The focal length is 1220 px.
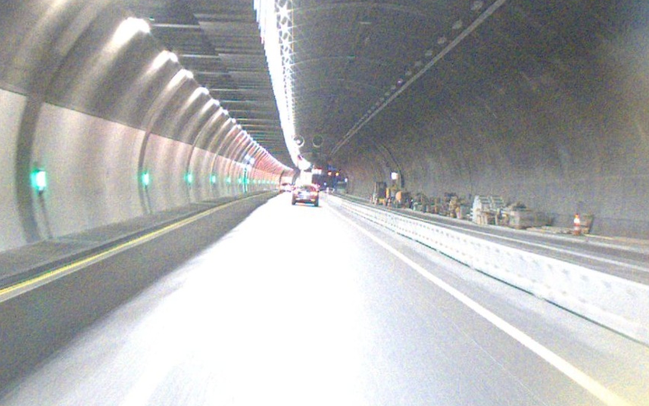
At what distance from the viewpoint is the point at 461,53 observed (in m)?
52.7

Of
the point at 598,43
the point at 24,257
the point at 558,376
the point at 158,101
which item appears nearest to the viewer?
the point at 558,376

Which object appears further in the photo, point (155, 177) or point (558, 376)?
point (155, 177)

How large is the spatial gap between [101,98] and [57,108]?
5.08 m

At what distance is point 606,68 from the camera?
37347 mm

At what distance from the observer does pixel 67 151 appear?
103 feet

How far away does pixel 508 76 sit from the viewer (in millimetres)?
50194

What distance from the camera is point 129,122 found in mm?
40513

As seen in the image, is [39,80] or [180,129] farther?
[180,129]

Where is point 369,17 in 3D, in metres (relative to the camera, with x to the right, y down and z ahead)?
(1.79, -7.09, 48.71)

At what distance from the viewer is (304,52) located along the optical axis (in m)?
62.8

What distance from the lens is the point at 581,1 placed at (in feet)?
111

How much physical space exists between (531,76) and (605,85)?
7.67 m

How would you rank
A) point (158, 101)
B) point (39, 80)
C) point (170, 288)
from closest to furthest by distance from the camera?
point (170, 288), point (39, 80), point (158, 101)

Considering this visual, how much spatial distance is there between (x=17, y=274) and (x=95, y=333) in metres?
6.78

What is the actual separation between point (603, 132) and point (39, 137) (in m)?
21.8

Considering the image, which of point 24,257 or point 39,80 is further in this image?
point 39,80

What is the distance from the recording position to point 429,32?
168 feet

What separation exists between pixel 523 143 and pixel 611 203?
1484 centimetres

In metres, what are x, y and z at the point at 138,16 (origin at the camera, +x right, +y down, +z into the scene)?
(-4.61, -4.41, 30.29)

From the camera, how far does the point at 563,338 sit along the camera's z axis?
39.5 ft

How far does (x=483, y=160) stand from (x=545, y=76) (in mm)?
25222

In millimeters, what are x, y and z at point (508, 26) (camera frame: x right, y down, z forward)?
(6367, -5823, 42100)
